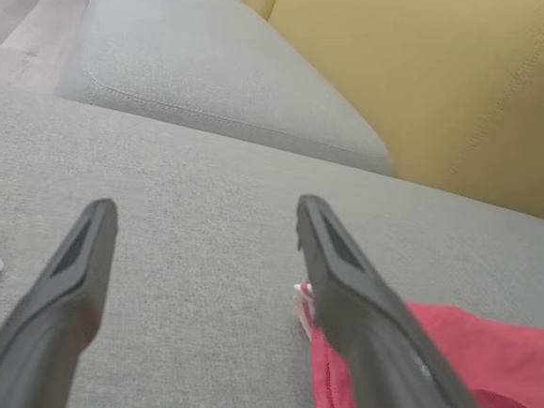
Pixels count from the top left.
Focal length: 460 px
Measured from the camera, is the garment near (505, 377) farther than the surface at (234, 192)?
nope
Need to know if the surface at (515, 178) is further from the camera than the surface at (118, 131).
yep
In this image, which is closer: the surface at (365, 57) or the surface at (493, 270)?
surface at (493, 270)
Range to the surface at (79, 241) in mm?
89
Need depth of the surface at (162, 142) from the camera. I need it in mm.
431
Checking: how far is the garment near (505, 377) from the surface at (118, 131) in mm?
348
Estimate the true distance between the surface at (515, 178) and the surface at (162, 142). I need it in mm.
635
